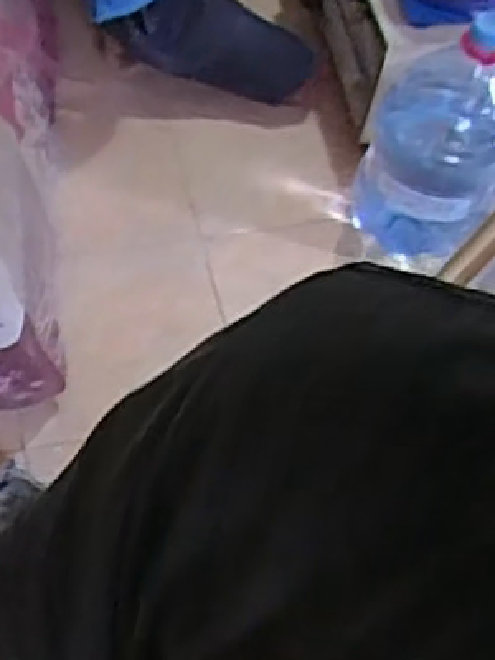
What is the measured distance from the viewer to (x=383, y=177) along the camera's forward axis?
1.716 metres

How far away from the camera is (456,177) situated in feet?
5.344

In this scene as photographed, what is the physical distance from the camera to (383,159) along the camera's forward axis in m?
1.714

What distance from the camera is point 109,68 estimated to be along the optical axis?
1860mm

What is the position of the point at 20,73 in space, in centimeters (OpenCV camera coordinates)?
(-38.3, -43.1, 167.4)

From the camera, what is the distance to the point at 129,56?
185.9cm

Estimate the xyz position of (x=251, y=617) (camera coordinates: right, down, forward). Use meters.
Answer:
(0.001, 0.075, 0.254)

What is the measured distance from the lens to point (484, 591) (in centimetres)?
22.1

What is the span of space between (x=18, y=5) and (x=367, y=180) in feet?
2.186

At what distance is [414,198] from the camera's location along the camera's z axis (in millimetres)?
1661

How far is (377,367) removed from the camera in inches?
9.74

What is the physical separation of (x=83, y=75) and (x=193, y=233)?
15.01 inches

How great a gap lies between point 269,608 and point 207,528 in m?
0.027

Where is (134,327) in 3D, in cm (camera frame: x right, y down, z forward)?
(-20.0, -0.4, 173.9)

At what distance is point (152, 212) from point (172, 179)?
93 millimetres

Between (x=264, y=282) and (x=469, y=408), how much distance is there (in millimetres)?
1456

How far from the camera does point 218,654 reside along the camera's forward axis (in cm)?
26.2

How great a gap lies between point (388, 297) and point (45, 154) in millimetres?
1508
